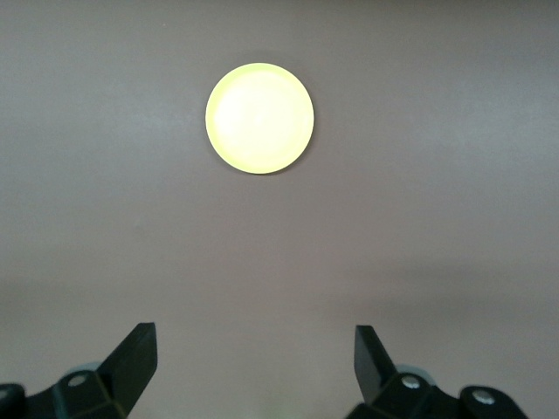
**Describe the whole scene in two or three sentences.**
A pale yellow, plate-like disc lies on a plain grey surface, near the top of the view. Black gripper fingers reach in from the bottom left and bottom right corners. The rest of the surface is empty, with only soft patches of light and shadow.

**Need depth of the yellow plate @ column 260, row 118 from the camera.**
0.589 m

**If I'm looking through this camera, how far away is the spot at pixel column 255, row 278?**
0.626 m

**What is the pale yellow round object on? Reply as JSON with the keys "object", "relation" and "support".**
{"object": "pale yellow round object", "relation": "on", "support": "plain grey surface"}

**What is the depth value of the spot at pixel column 110, row 239?**
0.628 m

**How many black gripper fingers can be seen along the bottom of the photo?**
Two black gripper fingers can be seen.

